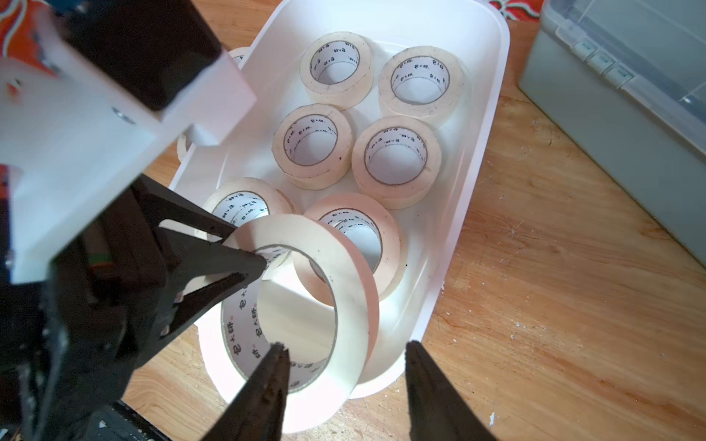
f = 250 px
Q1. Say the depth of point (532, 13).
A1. 15.7 in

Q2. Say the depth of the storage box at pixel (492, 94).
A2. 10.5 in

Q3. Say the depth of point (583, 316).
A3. 10.8 in

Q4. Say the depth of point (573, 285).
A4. 11.1 in

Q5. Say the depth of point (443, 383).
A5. 2.8 in

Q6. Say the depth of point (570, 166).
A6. 12.7 in

